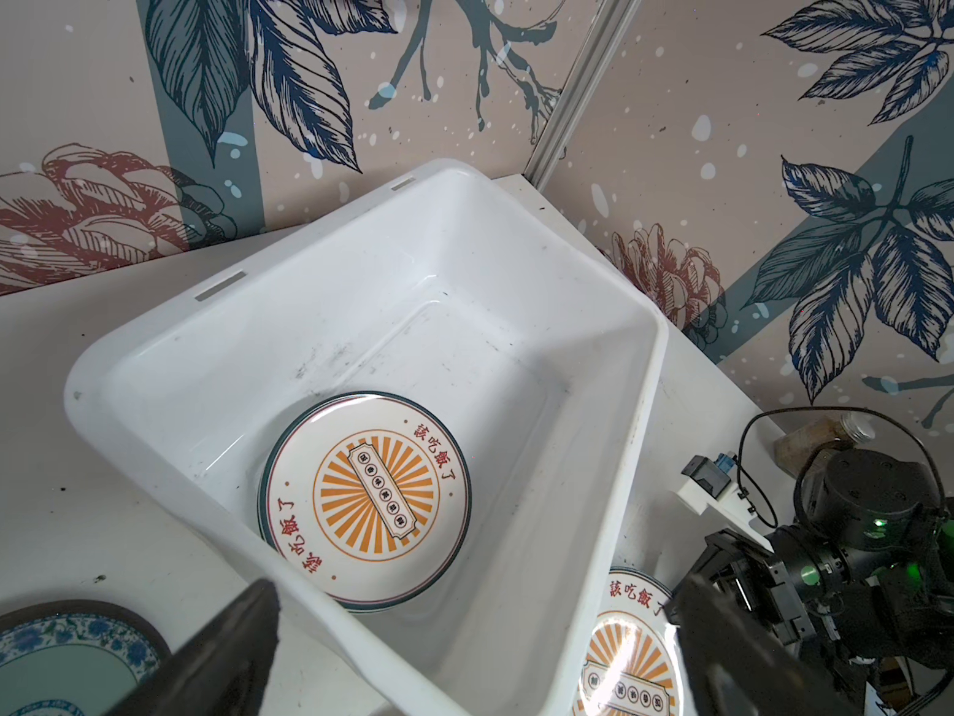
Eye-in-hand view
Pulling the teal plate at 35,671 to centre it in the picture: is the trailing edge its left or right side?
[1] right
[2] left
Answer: [2] left
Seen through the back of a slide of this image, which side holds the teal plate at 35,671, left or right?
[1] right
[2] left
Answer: [1] right
